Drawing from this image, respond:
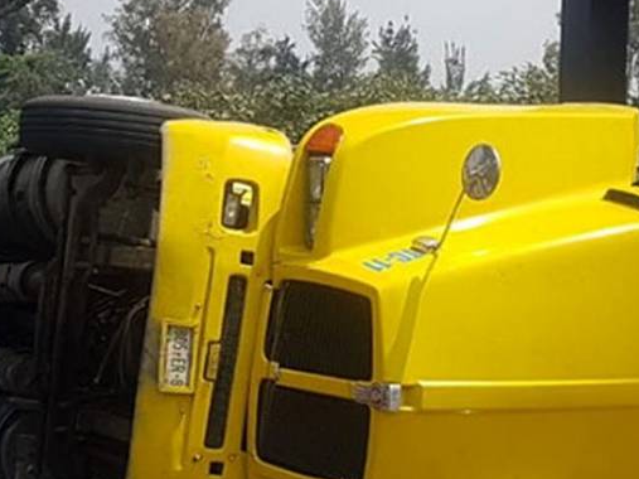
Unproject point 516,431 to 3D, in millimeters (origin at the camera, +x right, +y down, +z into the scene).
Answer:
(775, 758, 6025)

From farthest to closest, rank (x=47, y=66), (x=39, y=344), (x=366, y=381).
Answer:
(x=47, y=66) > (x=39, y=344) > (x=366, y=381)

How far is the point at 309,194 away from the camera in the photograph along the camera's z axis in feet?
20.8

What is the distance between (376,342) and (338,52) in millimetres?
65017

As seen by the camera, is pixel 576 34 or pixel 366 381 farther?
pixel 576 34

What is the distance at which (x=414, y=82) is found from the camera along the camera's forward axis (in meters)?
27.8

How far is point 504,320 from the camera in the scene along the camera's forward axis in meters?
5.97

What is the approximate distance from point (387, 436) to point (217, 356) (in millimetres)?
936

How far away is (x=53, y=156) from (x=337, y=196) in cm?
167

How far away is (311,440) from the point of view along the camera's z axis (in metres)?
6.10

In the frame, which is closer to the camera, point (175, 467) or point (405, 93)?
point (175, 467)

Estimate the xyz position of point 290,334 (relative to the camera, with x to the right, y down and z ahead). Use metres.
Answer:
(-0.12, 0.39, 6.25)

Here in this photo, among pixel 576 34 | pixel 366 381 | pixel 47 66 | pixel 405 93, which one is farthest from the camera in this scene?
pixel 47 66

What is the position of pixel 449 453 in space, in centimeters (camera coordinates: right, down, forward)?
(50, 82, 589)

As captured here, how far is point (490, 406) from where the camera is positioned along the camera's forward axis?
5.93m

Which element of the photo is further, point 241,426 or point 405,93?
point 405,93

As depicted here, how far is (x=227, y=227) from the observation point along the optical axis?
6.45m

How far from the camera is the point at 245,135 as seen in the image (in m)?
6.65

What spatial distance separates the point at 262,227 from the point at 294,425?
34.3 inches

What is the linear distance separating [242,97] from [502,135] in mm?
17790

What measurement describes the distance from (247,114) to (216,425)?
664 inches

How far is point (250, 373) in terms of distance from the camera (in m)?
6.39

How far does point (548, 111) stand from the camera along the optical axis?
6701 mm
